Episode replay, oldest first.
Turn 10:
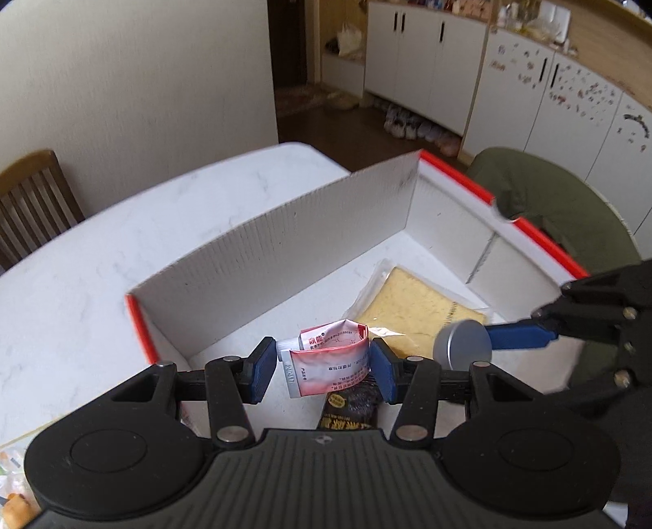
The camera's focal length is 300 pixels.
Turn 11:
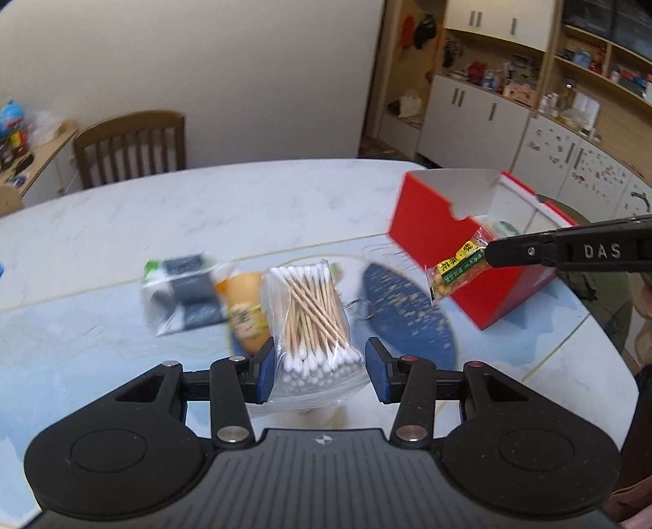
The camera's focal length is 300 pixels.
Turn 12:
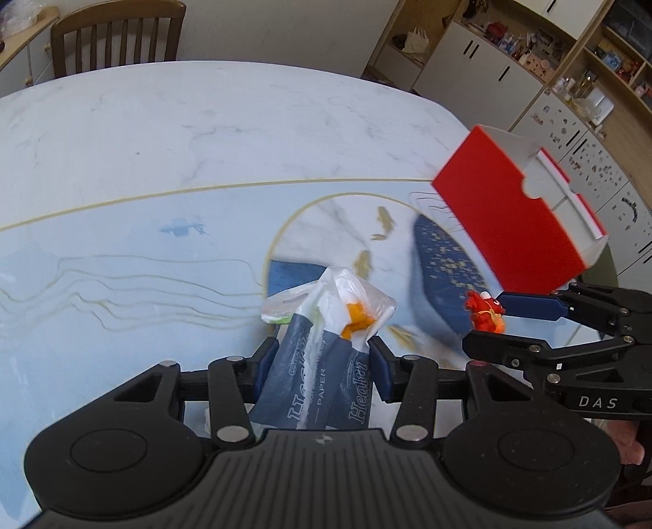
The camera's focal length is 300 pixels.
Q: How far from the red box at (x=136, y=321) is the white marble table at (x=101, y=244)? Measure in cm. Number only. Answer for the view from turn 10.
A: 27
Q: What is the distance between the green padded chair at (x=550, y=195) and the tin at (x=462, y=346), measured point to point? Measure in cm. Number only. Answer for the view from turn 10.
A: 43
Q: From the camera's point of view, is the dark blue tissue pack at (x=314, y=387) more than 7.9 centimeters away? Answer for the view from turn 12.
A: yep
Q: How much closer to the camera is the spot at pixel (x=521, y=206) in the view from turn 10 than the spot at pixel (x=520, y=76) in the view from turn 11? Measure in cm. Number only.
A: 118
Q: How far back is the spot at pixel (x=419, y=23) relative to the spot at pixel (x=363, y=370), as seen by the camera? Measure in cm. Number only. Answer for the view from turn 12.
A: 190
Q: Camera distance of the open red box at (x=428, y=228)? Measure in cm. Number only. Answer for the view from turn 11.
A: 38
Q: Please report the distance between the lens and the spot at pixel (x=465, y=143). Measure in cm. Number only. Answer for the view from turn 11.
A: 206
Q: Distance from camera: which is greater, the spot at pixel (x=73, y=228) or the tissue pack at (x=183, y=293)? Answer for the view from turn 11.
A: spot at pixel (x=73, y=228)
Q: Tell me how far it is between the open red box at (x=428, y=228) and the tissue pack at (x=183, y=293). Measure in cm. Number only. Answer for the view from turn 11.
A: 30
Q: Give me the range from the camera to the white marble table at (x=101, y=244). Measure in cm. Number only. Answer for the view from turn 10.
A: 34
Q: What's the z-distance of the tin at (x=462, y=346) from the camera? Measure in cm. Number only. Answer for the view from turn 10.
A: 16
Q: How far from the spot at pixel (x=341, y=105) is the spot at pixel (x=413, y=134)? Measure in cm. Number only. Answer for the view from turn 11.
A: 162
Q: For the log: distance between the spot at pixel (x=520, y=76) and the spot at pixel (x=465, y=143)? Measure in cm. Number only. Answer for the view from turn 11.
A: 79
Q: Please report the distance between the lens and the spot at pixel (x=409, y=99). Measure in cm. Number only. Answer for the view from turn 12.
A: 53
